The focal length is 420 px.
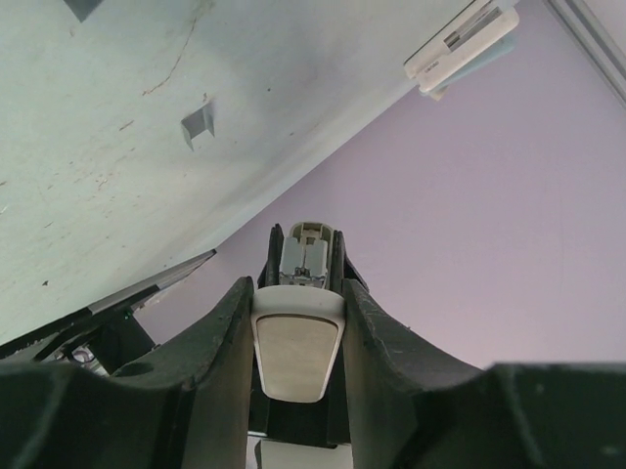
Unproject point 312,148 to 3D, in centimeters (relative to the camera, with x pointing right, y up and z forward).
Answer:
(-0.1, 10.3, 50.1)

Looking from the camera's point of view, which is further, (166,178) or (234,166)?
(234,166)

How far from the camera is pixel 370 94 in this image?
0.452 metres

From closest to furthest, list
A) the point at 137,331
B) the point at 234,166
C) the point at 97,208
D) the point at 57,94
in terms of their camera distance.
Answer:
1. the point at 57,94
2. the point at 97,208
3. the point at 234,166
4. the point at 137,331

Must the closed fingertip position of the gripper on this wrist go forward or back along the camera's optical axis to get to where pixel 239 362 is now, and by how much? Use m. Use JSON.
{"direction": "back", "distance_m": 0.054}

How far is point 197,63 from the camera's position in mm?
141

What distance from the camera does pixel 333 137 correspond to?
1.797 feet

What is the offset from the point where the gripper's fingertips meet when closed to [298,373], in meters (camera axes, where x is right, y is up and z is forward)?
(0.000, -0.033, 0.006)

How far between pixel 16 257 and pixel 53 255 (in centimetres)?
3.0

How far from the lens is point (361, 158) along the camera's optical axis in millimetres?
758

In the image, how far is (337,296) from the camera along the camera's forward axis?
0.125 meters

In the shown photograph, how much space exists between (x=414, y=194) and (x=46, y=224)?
0.657 metres

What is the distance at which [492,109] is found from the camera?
722mm

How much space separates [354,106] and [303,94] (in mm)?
194

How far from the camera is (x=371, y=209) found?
0.768 metres

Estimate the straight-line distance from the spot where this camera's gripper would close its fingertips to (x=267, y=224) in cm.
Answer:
64.8

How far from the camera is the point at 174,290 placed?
834 mm

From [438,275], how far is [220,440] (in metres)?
0.736

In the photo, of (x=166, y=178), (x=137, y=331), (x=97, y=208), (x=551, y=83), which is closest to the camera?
(x=97, y=208)

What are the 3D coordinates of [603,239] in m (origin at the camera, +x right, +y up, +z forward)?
(0.499, -0.009, 0.727)

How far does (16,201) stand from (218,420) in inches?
4.44

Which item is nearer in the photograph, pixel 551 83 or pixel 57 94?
pixel 57 94

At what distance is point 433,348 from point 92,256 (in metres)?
0.237

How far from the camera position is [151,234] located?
316mm

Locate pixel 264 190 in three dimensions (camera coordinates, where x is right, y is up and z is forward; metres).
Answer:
(-0.063, 0.057, 0.542)

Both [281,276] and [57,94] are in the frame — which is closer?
[57,94]

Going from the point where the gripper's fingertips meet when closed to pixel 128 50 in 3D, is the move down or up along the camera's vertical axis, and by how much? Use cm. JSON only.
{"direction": "up", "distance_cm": 6.8}
